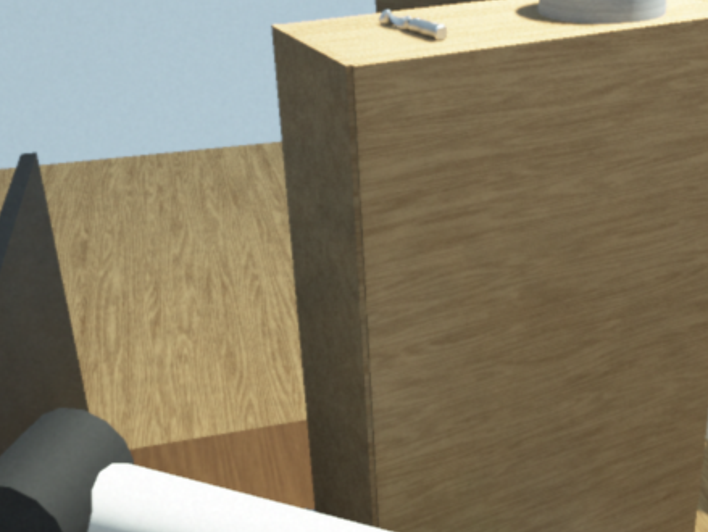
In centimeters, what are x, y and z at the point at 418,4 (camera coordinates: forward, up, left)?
(120.7, 32.5, -8.0)

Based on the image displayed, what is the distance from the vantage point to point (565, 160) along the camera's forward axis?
0.813m

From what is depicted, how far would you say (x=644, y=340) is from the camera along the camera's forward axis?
0.934m

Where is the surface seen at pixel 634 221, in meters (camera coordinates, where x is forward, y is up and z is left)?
(0.870, 0.040, -0.255)

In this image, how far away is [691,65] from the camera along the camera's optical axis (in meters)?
0.828

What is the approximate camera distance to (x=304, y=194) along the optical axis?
2.836 ft

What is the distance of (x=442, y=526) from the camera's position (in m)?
0.918

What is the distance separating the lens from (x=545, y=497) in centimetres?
96.1

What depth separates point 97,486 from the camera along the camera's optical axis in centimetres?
64.6

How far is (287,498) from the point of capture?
4.635 feet

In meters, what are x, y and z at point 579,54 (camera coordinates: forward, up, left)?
(0.779, 0.172, -0.183)

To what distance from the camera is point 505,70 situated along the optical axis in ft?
2.484
